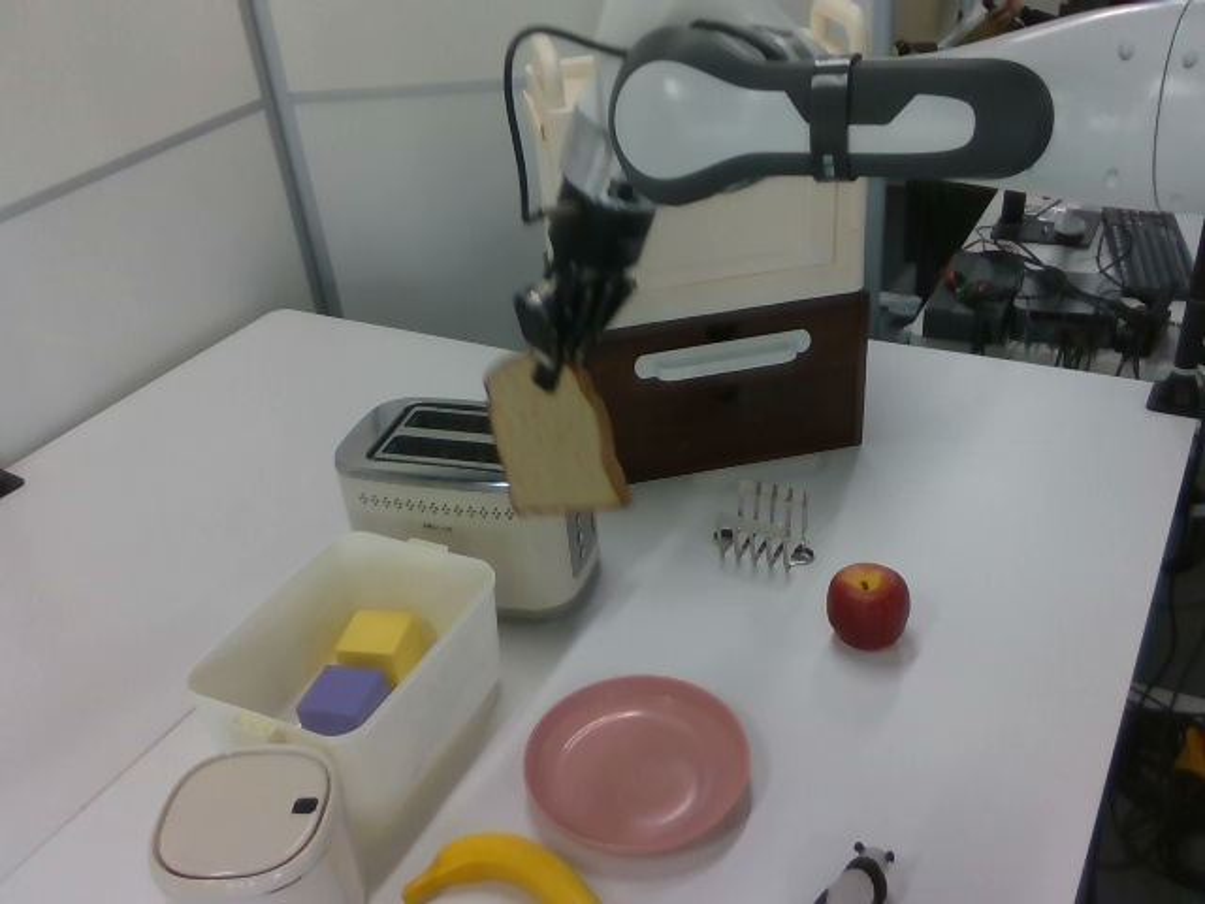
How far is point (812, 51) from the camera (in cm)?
75.4
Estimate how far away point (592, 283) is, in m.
0.896
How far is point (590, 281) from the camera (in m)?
0.892
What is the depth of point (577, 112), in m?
0.819
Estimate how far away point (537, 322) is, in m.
0.867
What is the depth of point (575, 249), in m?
0.854
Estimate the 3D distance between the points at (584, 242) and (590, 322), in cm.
9.0
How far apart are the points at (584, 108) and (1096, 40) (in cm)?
34.4
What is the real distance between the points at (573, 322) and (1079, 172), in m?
0.403
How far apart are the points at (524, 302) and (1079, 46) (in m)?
0.421
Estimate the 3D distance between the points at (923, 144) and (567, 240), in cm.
31.0
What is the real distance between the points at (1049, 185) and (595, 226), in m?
0.330
